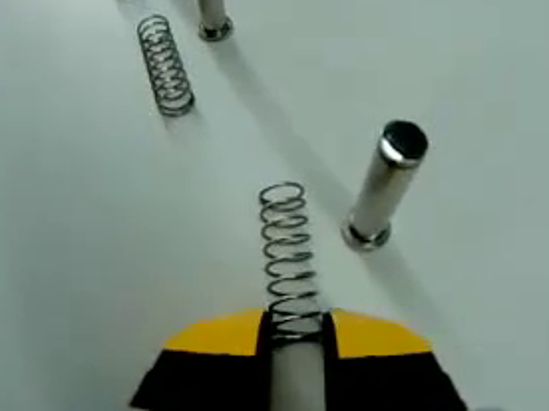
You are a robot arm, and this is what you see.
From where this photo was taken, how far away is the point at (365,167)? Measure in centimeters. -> The depth is 15.3 centimeters.
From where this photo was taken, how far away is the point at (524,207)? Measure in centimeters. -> The depth is 14.2 centimeters.
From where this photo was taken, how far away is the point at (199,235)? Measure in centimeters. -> The depth is 14.5 centimeters.
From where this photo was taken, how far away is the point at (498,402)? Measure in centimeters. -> The depth is 11.5 centimeters.
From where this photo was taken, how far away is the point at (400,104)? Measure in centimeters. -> The depth is 16.4 centimeters.
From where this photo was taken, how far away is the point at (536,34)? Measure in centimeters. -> The depth is 18.0 centimeters.
